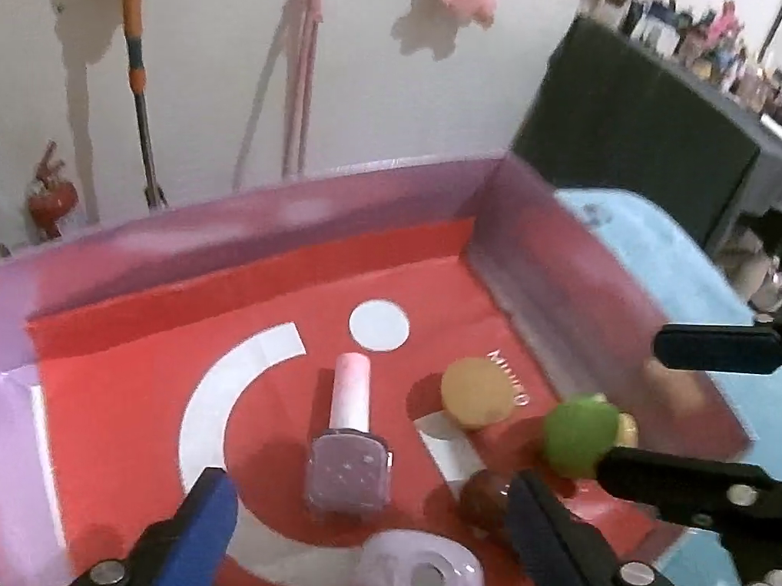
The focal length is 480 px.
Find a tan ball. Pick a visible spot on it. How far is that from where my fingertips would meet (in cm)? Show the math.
Where the fingertips would meet: at (368, 478), depth: about 13.1 cm
Tan ball: at (477, 393), depth: about 22.1 cm
Ahead = object depth - fingertip depth = 22.1 - 13.1 = 9.0 cm
Right of the fingertips: about 5.2 cm
Down from the fingertips: about -1.6 cm
Straight-line distance = sqrt(ahead^2 + right^2 + down^2) = sqrt(9.0^2 + 5.2^2 + (-1.6)^2) = 10.5 cm
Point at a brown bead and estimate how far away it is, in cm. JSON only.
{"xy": [485, 497], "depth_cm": 18.7}
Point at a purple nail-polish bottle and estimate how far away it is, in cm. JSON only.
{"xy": [346, 470], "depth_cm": 18.6}
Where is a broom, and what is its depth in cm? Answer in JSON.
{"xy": [136, 41], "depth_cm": 63.9}
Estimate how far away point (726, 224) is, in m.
0.833
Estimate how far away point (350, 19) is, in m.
0.890
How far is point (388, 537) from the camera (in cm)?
17.1
